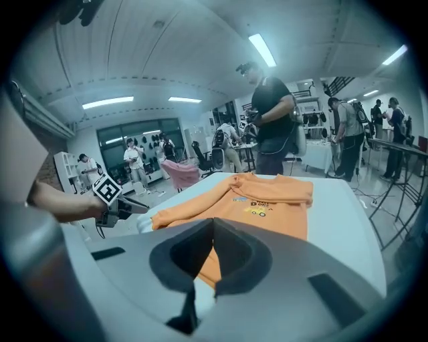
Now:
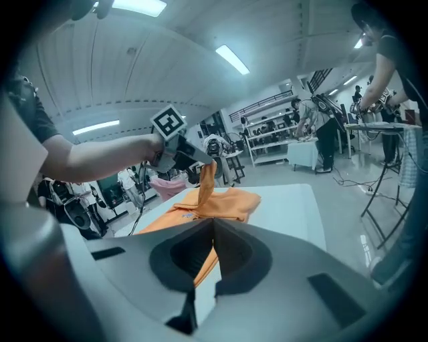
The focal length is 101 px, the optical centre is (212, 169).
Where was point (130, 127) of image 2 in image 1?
[143, 105]
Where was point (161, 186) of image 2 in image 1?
[173, 169]
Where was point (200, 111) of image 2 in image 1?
[216, 98]
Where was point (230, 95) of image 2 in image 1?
[250, 85]
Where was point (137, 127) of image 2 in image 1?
[149, 107]
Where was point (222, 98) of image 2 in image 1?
[241, 87]
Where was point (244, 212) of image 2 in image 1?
[308, 196]
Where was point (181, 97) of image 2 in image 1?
[200, 80]
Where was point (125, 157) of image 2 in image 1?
moved
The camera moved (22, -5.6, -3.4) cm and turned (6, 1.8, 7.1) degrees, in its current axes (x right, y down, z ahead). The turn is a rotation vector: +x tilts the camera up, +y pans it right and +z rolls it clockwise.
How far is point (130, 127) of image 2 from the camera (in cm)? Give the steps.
Same point in image 1: (143, 105)
Lens distortion: too large to triangulate
Depth by eye: about 294.1 cm
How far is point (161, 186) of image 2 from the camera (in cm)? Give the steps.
Same point in image 1: (173, 169)
Lens distortion: small
Corrected for the turn = (173, 169) rotated by (-6, -1.8, -7.1) degrees = (170, 185)
Disparity in x = 170 - 161 = 9 px, too small to triangulate
Depth by eye: about 178.2 cm
